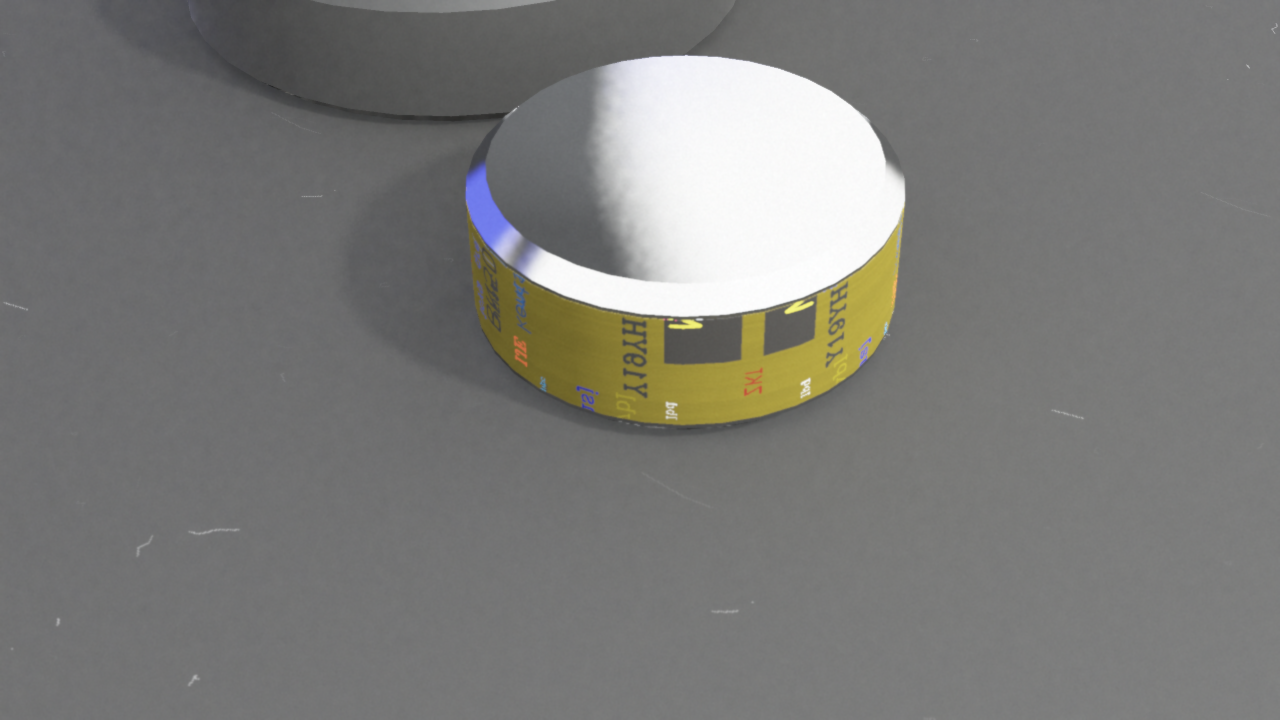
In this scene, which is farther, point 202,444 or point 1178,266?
point 1178,266

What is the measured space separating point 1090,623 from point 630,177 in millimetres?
118

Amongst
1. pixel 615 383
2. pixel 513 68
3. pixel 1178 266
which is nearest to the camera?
pixel 615 383

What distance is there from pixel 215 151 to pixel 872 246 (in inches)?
6.49

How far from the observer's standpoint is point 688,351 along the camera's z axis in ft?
1.09

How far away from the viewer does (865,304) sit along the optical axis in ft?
1.14

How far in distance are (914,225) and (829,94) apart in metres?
0.04

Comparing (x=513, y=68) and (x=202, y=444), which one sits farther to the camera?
(x=513, y=68)

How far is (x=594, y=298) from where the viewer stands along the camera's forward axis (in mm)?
330

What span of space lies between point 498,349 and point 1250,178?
0.17 m

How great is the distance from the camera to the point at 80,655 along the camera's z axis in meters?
0.31

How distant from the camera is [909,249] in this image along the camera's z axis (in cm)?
39.2

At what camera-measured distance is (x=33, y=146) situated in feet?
1.40

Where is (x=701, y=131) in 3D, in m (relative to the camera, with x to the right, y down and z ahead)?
(0.012, -0.045, 0.364)

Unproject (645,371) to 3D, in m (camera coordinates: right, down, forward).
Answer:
(0.001, 0.002, 0.336)

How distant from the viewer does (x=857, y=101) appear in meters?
0.44

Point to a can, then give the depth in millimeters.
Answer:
(685, 241), 337 millimeters

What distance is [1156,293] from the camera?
380 mm
